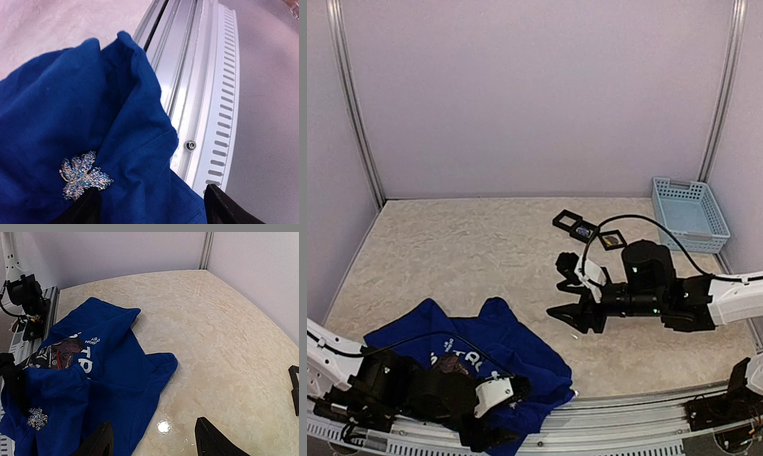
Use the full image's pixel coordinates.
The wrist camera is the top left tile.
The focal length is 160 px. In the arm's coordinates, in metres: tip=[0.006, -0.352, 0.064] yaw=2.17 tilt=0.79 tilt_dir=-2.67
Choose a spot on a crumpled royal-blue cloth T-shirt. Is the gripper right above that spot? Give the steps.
Crumpled royal-blue cloth T-shirt: pixel (56, 107)
Spot straight below the gripper: (149, 194)
Offset right in the image: about -0.060 m
Offset up in the image: about 0.050 m
Image right, in the arm's axes = (cos(yaw), sin(yaw)) = (cos(2.17), sin(2.17)) = (-0.564, 0.826)
Image up, in the arm's axes = (-sin(yaw), cos(yaw)) = (-0.826, -0.564)
Move = offset right * image right + offset up * image up = -0.060 * (-0.564, 0.826) + 0.050 * (-0.826, -0.564) = (-0.007, -0.078) m
New position = tip + move = (0.006, -0.352) + (-0.007, -0.078) = (-0.001, -0.430) m
Length of the move = sqrt((-0.007)^2 + (-0.078)^2) = 0.078 m
Lined up (within 0.02 m)? 0.078 >= 0.02, so no
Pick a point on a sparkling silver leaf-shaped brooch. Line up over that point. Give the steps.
Sparkling silver leaf-shaped brooch: pixel (84, 176)
Spot straight below the gripper: (149, 194)
Offset right in the image: about -0.043 m
Offset up in the image: about 0.009 m
Image right, in the arm's axes = (cos(yaw), sin(yaw)) = (cos(2.17), sin(2.17)) = (-0.564, 0.826)
Image up, in the arm's axes = (-sin(yaw), cos(yaw)) = (-0.826, -0.564)
Move = offset right * image right + offset up * image up = -0.043 * (-0.564, 0.826) + 0.009 * (-0.826, -0.564) = (0.017, -0.041) m
New position = tip + move = (0.006, -0.352) + (0.017, -0.041) = (0.023, -0.393) m
Length of the move = sqrt(0.017^2 + (-0.041)^2) = 0.044 m
Lined up before moving (within 0.02 m)? 0.044 >= 0.02, so no
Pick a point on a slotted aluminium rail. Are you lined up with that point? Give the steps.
Slotted aluminium rail: pixel (205, 93)
Spot straight below the gripper: (149, 194)
Offset right in the image: about 0.071 m
Offset up in the image: about 0.098 m
Image right, in the arm's axes = (cos(yaw), sin(yaw)) = (cos(2.17), sin(2.17)) = (-0.564, 0.826)
Image up, in the arm's axes = (-sin(yaw), cos(yaw)) = (-0.826, -0.564)
Move = offset right * image right + offset up * image up = 0.071 * (-0.564, 0.826) + 0.098 * (-0.826, -0.564) = (-0.121, 0.003) m
New position = tip + move = (0.006, -0.352) + (-0.121, 0.003) = (-0.115, -0.349) m
Length of the move = sqrt((-0.121)^2 + 0.003^2) = 0.121 m
Lined up (within 0.02 m)? 0.121 >= 0.02, so no
